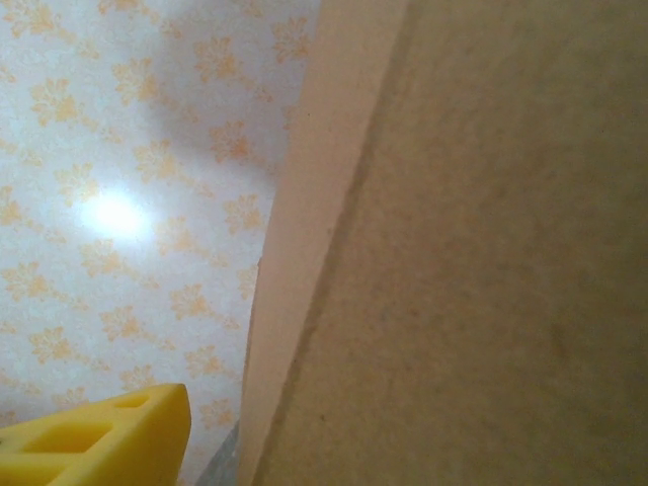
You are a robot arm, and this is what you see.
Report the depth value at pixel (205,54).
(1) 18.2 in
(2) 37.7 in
1

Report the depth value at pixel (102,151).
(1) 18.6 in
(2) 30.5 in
1

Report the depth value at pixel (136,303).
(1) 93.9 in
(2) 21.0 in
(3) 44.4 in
2

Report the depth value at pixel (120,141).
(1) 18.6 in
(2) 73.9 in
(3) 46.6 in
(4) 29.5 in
1

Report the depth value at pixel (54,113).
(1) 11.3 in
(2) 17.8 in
2

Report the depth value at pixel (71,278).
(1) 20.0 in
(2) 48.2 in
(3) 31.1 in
1

